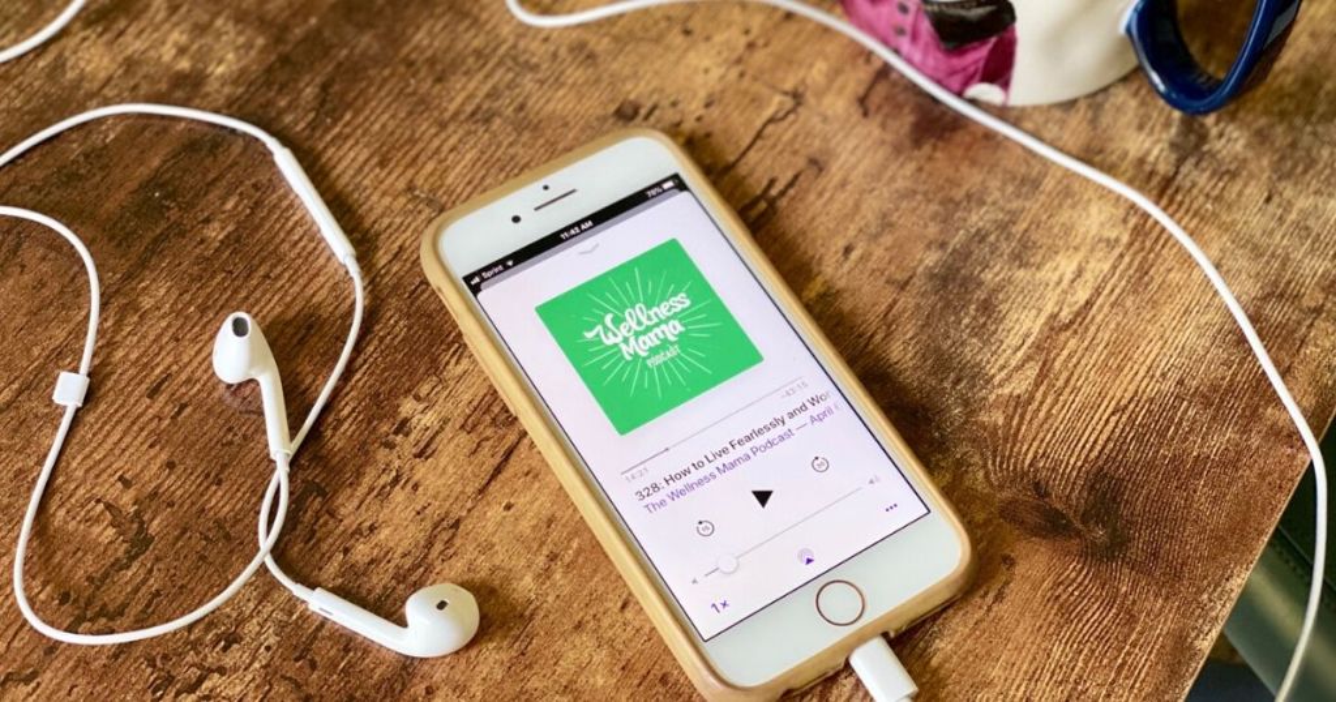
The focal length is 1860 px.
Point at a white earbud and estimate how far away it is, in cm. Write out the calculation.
Position in the image: (423, 613)
Opposite edges: (311, 607), (478, 624)
Apparent span = √((478 - 311)² + (624 - 607)²) = 168 px
True span ≈ 3.7 cm
Distance from the camera = focal length × true span / apparent span = 1860 × 3.7 / 168 = 41.0 cm
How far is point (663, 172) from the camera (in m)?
0.455
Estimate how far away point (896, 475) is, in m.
0.422
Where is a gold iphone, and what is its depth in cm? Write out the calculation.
Position in the image: (694, 415)
Opposite edges: (514, 182), (868, 640)
Apparent span = √((868 - 514)² + (640 - 182)²) = 579 px
True span ≈ 13.2 cm
Distance from the camera = focal length × true span / apparent span = 1860 × 13.2 / 579 = 42.4 cm
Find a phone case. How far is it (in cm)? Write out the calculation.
Position in the image: (590, 489)
Opposite edges: (478, 197), (853, 646)
Apparent span = √((853 - 478)² + (646 - 197)²) = 585 px
True span ≈ 13.1 cm
Distance from the camera = focal length × true span / apparent span = 1860 × 13.1 / 585 = 41.7 cm
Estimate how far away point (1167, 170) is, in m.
0.465
